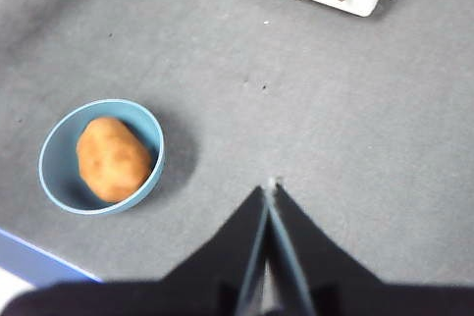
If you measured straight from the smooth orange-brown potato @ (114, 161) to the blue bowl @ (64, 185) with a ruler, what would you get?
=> Roughly 6.4 centimetres
